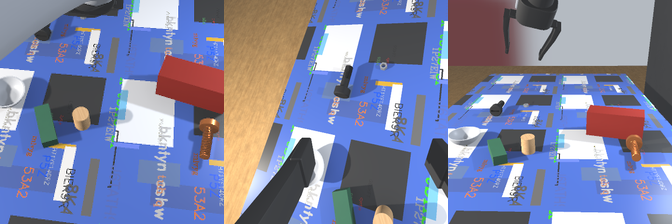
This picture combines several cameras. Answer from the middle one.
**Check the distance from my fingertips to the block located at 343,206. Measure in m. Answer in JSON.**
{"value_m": 0.23}

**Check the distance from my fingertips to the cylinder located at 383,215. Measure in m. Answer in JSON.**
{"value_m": 0.20}

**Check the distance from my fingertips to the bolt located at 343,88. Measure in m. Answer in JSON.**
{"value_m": 0.24}

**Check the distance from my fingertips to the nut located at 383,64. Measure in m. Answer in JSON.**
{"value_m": 0.30}

